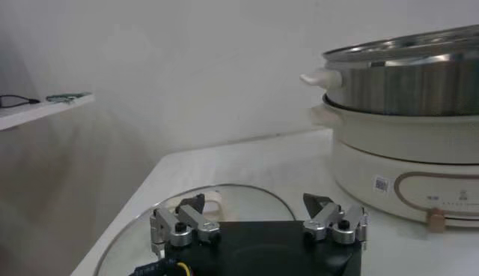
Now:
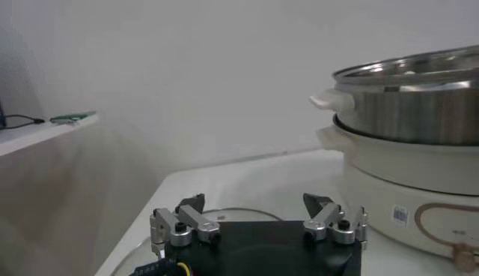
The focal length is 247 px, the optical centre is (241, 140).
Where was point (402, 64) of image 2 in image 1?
[390, 45]
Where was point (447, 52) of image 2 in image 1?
[433, 34]
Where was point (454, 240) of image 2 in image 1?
[428, 205]
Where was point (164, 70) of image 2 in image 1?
[159, 50]
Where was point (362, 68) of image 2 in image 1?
[352, 49]
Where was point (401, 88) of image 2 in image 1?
[386, 63]
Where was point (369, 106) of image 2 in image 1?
[356, 82]
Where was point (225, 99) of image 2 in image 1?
[220, 80]
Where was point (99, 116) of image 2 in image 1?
[95, 97]
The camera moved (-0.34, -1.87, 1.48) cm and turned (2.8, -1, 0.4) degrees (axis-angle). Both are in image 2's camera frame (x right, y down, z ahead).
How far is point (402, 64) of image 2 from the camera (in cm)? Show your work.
Same point in image 1: (390, 45)
Lens distortion: small
Without the rotation = (390, 45) rotated by (-2.8, 1, -0.4) degrees = (393, 57)
Parallax in x = 393 - 402 = -9 px, too small to triangulate
Depth by eye ≈ 45.3 cm
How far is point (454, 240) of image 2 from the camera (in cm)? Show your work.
Same point in image 1: (428, 205)
Lens distortion: small
Without the rotation = (428, 205) rotated by (-2.8, 1, -0.4) degrees = (438, 218)
Parallax in y = 218 - 240 = -22 px
Pixels from centre = 218 - 140 = 78 px
Depth = (focal length · move down - pixels from centre · move ahead) / parallax = (247 · (-1.87) - 78 · 1.48) / (-22) = (-461.89 - 115.44) / (-22) = -577.33 / (-22) = 26.2 cm
